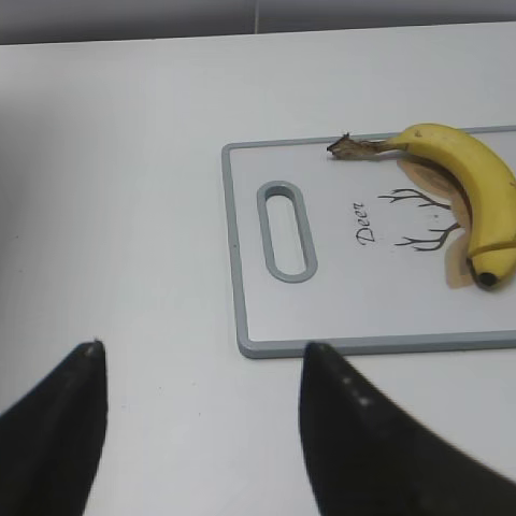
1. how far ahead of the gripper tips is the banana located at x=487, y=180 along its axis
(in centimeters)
31.2 centimeters
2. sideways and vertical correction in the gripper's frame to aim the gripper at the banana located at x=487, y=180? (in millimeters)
Right by 229 millimeters, down by 30 millimeters
